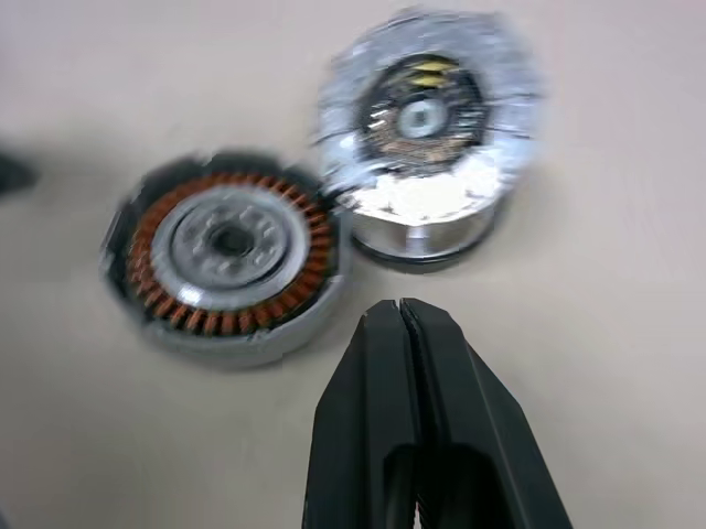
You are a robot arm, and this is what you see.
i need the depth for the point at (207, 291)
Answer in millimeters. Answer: 155 mm
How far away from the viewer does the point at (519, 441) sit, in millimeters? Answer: 61 mm
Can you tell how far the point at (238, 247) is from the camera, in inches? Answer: 6.6 in
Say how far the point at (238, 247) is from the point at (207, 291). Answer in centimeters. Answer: 2.3 cm
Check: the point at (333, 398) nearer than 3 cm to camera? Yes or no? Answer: no
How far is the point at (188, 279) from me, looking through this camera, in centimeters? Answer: 15.7 cm
